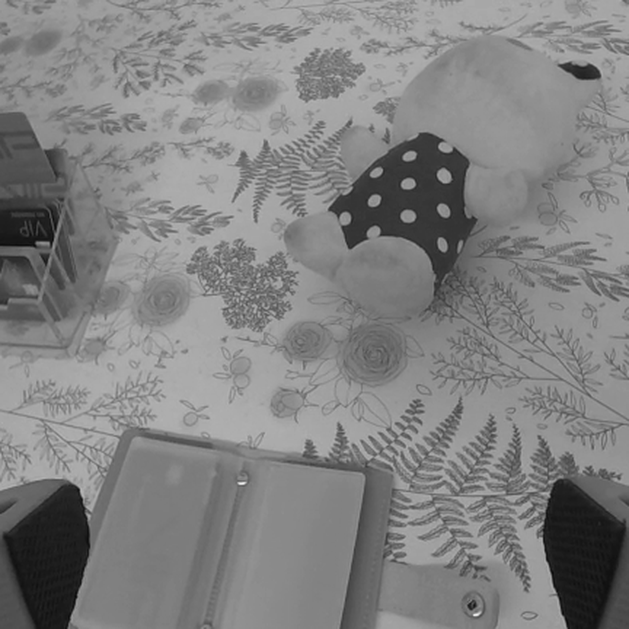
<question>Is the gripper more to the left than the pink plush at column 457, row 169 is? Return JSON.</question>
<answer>{"answer": true}</answer>
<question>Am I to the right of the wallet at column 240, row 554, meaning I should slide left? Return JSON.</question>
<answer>{"answer": true}</answer>
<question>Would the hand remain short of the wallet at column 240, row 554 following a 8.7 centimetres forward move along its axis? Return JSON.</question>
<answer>{"answer": true}</answer>
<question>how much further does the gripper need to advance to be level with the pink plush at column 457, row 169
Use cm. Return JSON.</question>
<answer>{"answer_cm": 23.7}</answer>
